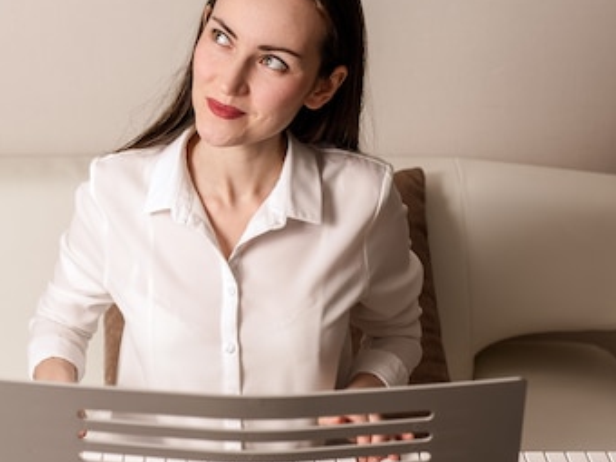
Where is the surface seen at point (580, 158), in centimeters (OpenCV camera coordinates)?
(51, -14, 271)

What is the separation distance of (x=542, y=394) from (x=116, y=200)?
108 centimetres

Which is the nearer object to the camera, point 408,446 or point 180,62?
point 408,446

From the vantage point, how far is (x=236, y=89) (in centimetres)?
159

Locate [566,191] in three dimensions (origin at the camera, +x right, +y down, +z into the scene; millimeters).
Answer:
(450, -69, 2529)

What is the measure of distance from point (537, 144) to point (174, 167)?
1.15 meters

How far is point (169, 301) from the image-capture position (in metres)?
1.71

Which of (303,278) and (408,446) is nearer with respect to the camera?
(408,446)

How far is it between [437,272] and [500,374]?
26 cm

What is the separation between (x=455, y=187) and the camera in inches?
99.8

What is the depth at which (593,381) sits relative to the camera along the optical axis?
8.53 feet

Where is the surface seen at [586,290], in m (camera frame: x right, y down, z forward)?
(0.49, 0.11, 2.54)

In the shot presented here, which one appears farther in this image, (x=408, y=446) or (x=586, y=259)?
(x=586, y=259)

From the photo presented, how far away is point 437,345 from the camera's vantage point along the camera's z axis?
238 centimetres

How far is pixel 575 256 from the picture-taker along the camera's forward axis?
8.30 feet

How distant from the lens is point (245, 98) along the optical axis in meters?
1.60

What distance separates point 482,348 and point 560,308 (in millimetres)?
162

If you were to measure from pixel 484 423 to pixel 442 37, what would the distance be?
143cm

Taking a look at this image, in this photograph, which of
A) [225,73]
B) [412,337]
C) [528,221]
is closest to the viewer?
[225,73]

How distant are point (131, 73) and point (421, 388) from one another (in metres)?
1.48

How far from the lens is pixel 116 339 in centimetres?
231

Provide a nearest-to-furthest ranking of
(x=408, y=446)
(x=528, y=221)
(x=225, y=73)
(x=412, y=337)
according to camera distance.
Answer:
(x=408, y=446), (x=225, y=73), (x=412, y=337), (x=528, y=221)

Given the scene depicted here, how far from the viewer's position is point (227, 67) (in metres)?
1.59
